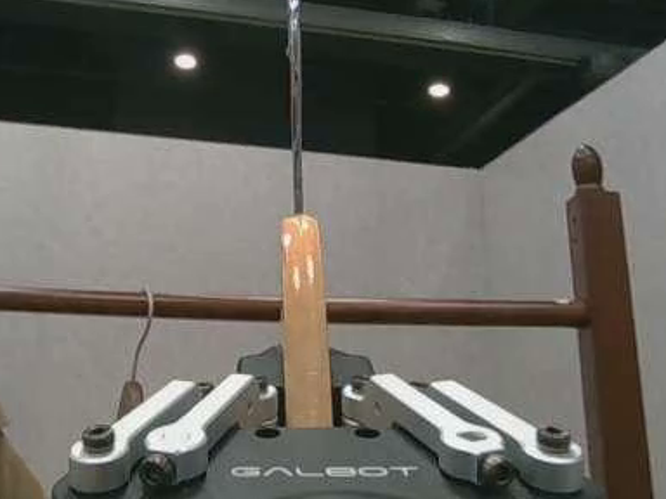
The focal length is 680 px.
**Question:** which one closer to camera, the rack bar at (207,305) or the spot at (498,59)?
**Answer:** the rack bar at (207,305)

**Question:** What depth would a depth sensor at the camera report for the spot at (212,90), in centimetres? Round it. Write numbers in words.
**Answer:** five hundred thirty-two centimetres

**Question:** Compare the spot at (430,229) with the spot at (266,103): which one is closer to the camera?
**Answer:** the spot at (430,229)

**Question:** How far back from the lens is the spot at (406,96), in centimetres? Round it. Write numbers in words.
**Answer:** five hundred thirty-four centimetres

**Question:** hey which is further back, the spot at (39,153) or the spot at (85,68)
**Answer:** the spot at (85,68)

